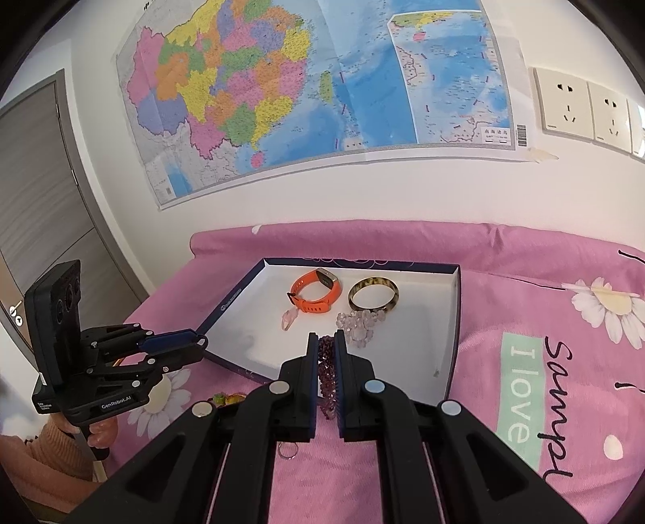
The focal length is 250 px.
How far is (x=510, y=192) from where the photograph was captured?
249 millimetres

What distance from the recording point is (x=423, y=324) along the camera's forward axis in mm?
247

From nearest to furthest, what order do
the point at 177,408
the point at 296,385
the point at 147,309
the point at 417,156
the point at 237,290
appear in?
the point at 296,385 < the point at 177,408 < the point at 417,156 < the point at 237,290 < the point at 147,309

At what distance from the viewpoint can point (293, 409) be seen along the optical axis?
67 millimetres

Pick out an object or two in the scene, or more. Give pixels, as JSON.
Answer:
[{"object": "pink cloth", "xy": [583, 463]}]

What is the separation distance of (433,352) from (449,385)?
0.059 m

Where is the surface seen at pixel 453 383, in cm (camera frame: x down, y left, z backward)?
(9.4, -11.6, -18.7)

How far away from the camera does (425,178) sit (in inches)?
11.86

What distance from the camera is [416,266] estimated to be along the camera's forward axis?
286 millimetres

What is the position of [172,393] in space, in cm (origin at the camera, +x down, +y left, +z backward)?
(14.8, 19.6, -25.2)

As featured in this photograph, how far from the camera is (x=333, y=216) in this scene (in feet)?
1.344

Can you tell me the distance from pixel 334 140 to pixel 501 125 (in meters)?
0.237

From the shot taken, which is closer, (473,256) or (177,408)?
(177,408)

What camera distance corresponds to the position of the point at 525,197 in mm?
240

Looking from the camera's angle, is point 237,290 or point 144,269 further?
point 144,269

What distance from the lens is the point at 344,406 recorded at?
0.068m

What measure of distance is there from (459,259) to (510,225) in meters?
0.098

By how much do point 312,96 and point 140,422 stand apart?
50.9 centimetres
